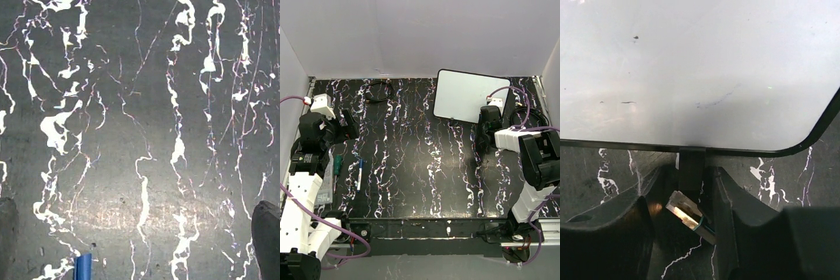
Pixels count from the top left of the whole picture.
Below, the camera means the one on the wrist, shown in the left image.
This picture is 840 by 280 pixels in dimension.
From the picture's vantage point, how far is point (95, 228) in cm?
36.0

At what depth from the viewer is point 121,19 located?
0.432 m

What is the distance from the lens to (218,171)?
0.408m

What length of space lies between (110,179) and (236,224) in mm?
137

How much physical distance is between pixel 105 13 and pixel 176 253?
0.859 ft

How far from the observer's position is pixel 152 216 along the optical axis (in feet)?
1.239

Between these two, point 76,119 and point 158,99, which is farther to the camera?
point 158,99

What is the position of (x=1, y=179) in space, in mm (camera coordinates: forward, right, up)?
(352, -125, -35)

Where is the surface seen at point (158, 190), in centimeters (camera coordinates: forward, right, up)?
(38.6, 1.9, -5.0)

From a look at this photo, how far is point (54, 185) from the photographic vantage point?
14.28 inches

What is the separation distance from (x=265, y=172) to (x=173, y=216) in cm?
11.8

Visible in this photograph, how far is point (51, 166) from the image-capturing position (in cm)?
36.7

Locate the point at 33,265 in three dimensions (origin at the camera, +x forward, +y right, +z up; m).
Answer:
(0.338, -0.094, -0.111)

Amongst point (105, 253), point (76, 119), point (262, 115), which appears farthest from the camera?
point (262, 115)

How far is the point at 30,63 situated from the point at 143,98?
0.119 metres

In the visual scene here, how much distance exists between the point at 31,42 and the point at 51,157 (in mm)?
121

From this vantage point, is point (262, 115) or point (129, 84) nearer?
point (129, 84)

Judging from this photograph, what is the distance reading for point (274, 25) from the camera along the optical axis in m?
0.484

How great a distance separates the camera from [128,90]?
1.342 ft

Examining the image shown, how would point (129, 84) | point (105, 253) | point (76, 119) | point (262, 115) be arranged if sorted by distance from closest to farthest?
point (105, 253) → point (76, 119) → point (129, 84) → point (262, 115)

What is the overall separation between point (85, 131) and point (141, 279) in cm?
15.0

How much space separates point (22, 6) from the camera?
407mm
